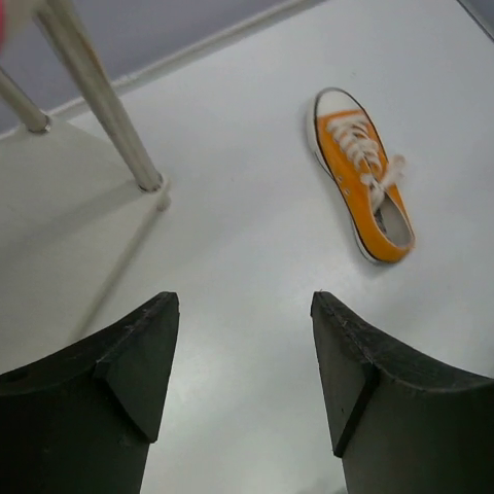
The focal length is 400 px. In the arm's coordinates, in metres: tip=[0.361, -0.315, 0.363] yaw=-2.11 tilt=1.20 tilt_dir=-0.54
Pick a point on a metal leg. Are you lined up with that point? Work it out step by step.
Metal leg: at (62, 26)
Where the gripper would land if it went straight down: (250, 356)
Error right in the image ≈ -0.108 m
Error up in the image ≈ 0.167 m
Image right, in the arm's axes = (cos(yaw), sin(yaw)) = (cos(-2.11), sin(-2.11)) = (-0.513, -0.858)
Image up, in the arm's axes = (-sin(yaw), cos(yaw)) = (0.858, -0.513)
Move = error right * image right + error up * image up = -0.108 * (-0.513, -0.858) + 0.167 * (0.858, -0.513) = (0.199, 0.007) m
Target = tip + move = (0.361, -0.315) + (0.199, 0.007) = (0.560, -0.308) m
Length of the move = sqrt(0.199^2 + 0.007^2) = 0.199 m
Lined up (within 0.02 m)? 0.199 >= 0.02, so no
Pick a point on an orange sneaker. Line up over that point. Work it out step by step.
Orange sneaker: at (345, 141)
Where the gripper would land if it went straight down: (250, 356)
Error right in the image ≈ 0.115 m
Error up in the image ≈ 0.248 m
Image right, in the arm's axes = (cos(yaw), sin(yaw)) = (cos(-2.11), sin(-2.11)) = (-0.513, -0.858)
Image up, in the arm's axes = (-sin(yaw), cos(yaw)) = (0.858, -0.513)
Move = error right * image right + error up * image up = 0.115 * (-0.513, -0.858) + 0.248 * (0.858, -0.513) = (0.154, -0.226) m
Target = tip + move = (0.361, -0.315) + (0.154, -0.226) = (0.515, -0.541) m
Length of the move = sqrt(0.154^2 + (-0.226)^2) = 0.273 m
Lined up to begin with (within 0.02 m)? 0.273 >= 0.02, so no
